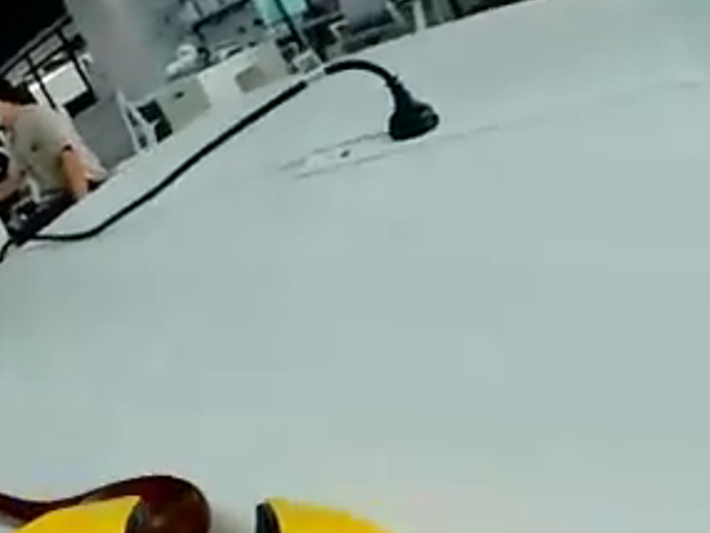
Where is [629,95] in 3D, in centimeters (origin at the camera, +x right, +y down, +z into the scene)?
(17.9, -10.1, 28.6)

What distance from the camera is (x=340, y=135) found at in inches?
17.32

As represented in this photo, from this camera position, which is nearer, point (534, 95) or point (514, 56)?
point (534, 95)

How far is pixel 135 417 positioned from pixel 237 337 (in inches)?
2.14

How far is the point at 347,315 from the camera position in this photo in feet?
0.662

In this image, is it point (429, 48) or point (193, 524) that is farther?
point (429, 48)

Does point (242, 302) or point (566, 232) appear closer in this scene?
point (566, 232)

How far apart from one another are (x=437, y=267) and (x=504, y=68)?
1.020 ft

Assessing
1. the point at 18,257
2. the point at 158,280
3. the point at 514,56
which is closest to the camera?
the point at 158,280

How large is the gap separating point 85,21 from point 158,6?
88.2 cm

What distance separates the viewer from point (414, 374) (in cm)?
16.1

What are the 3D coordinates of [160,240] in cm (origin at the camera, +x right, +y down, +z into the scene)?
(-14.3, -2.0, 37.1)

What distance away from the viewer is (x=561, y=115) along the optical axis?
298mm

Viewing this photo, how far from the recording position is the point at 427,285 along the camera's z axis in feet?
0.661

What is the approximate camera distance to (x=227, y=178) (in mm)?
461

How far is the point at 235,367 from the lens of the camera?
19.6 centimetres

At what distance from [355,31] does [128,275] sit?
4.416m

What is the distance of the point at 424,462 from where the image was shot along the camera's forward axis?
12.9 cm

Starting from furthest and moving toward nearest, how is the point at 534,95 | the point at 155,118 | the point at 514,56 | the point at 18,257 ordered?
the point at 155,118 > the point at 18,257 > the point at 514,56 > the point at 534,95

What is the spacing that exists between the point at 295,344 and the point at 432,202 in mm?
108

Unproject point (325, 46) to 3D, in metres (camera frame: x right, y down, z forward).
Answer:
(-0.183, -1.935, 4.378)

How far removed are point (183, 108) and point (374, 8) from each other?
214.9 cm

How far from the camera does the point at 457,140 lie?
32.5 cm
